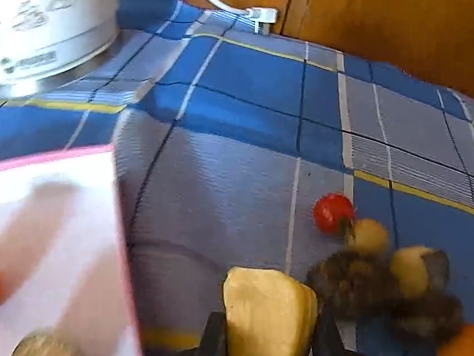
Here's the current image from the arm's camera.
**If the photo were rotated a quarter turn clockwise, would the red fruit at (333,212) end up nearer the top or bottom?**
Bottom

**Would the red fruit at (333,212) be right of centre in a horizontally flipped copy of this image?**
No

